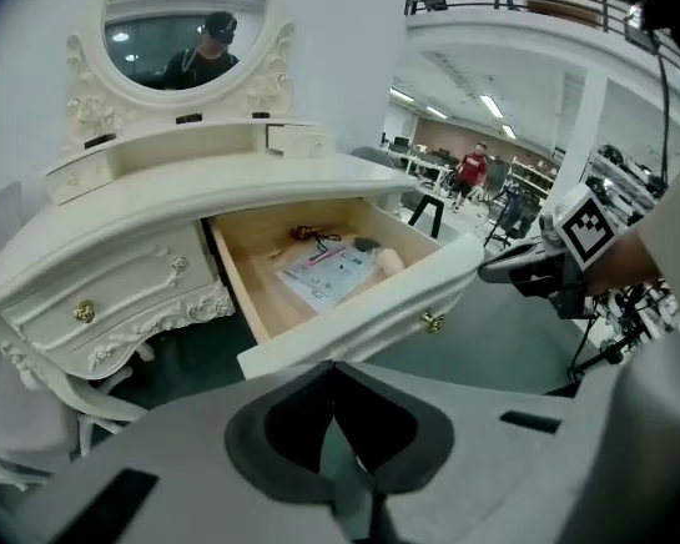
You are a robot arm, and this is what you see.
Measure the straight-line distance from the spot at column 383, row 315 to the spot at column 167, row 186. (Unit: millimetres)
341 mm
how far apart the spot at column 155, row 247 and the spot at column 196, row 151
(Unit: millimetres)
388 mm
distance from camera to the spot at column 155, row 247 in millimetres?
186 mm
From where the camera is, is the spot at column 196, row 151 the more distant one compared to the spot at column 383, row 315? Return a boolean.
True
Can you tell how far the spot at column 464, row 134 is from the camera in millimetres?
4260 mm
